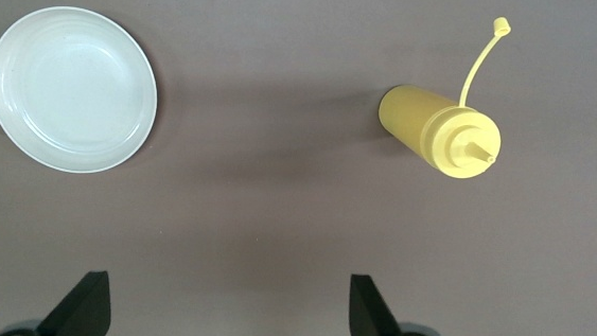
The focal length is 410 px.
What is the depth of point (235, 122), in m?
0.519
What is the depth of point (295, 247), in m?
0.565
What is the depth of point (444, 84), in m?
0.510
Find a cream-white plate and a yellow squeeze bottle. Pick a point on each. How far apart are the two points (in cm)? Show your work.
Cream-white plate: at (72, 85), depth ≈ 50.0 cm
Yellow squeeze bottle: at (450, 134), depth ≈ 35.5 cm
Gap across the image ≈ 39.9 cm
Depth gap = 50.0 − 35.5 = 14.5 cm
Distance = √(gap across the image² + depth gap²) = √(39.9² + 14.5²) = 42.5 cm
